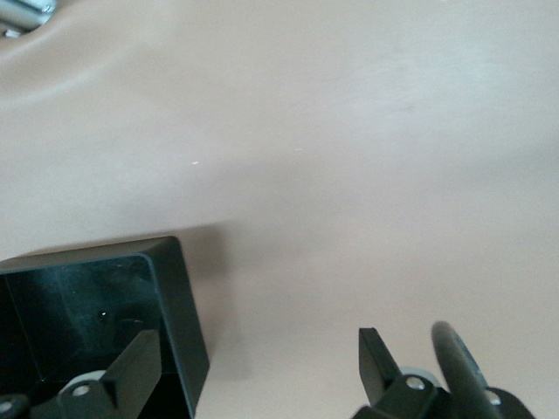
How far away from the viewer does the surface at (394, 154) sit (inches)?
16.8 inches

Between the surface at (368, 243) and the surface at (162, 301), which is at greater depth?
The surface at (368, 243)

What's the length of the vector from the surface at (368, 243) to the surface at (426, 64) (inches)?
9.1 inches

